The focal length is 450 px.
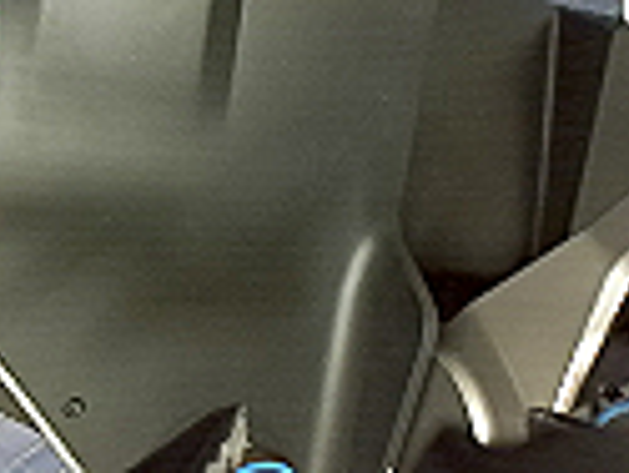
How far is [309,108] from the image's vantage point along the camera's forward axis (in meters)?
0.244

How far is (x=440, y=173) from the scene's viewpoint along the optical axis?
13.56 inches

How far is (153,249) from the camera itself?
212mm

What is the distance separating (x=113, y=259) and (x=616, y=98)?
406mm

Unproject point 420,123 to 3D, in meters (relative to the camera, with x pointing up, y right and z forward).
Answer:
(0.081, 0.076, 0.330)

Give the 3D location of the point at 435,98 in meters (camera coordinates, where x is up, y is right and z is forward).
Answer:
(0.101, 0.088, 0.336)

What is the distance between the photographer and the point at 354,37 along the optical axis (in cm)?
25.3

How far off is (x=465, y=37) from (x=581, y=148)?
13.4cm

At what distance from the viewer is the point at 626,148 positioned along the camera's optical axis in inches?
15.86

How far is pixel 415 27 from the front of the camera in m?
0.273

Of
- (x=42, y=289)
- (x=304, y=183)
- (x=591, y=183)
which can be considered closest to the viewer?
(x=42, y=289)

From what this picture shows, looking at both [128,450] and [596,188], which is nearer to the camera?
[128,450]

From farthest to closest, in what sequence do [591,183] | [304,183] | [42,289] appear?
1. [591,183]
2. [304,183]
3. [42,289]

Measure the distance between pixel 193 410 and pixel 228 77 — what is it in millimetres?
172

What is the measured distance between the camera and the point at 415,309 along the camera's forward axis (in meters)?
0.256

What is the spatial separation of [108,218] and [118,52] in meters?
0.072

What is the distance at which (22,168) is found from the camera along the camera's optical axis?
181 mm

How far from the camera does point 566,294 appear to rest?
0.227 m

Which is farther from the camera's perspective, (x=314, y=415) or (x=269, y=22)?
(x=314, y=415)

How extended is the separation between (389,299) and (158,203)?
13.9cm

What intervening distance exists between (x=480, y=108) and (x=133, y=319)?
0.297 meters

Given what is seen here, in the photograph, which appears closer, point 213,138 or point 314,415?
point 213,138

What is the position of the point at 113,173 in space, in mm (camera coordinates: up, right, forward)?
(28, -90, 199)
